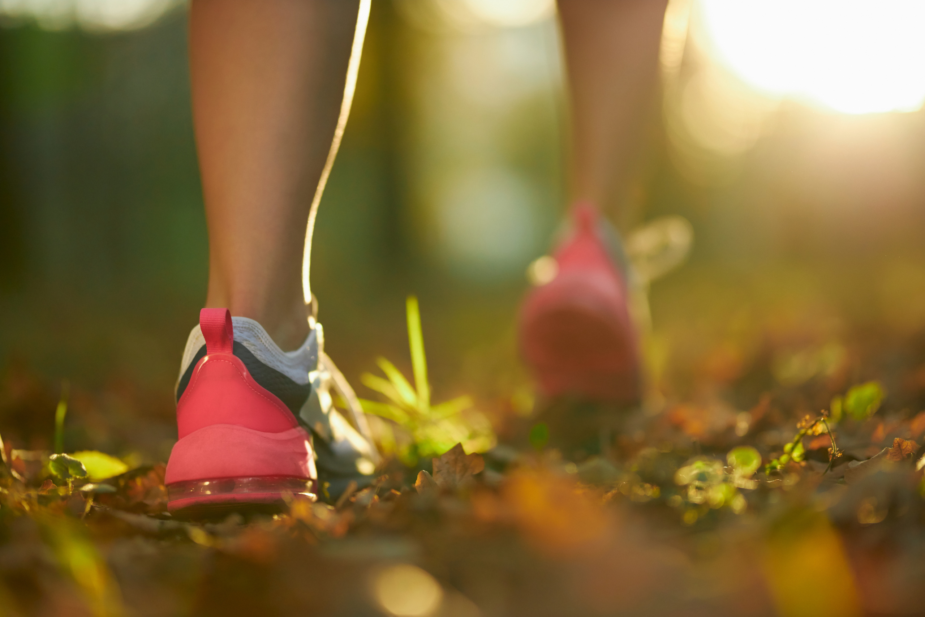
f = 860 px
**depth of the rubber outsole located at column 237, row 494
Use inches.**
16.4in.

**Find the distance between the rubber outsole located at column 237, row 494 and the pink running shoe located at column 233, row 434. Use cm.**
2.9cm.

